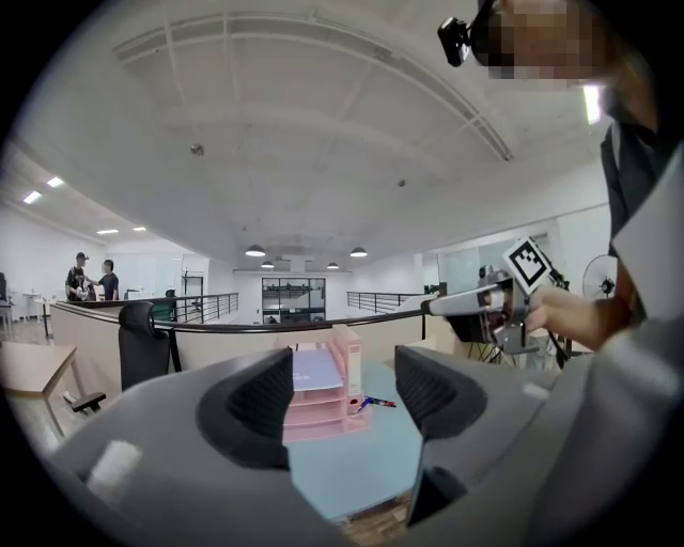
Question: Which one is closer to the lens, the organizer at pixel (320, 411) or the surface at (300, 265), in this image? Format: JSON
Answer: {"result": "organizer at pixel (320, 411)"}

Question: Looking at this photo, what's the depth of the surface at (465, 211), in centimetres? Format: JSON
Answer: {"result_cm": 285.3}

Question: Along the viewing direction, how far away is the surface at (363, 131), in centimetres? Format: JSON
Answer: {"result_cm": 207.4}

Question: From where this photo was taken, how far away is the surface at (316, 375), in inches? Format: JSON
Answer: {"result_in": 16.1}

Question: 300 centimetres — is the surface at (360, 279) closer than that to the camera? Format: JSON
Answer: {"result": false}

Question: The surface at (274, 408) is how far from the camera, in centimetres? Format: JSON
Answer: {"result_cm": 6.2}

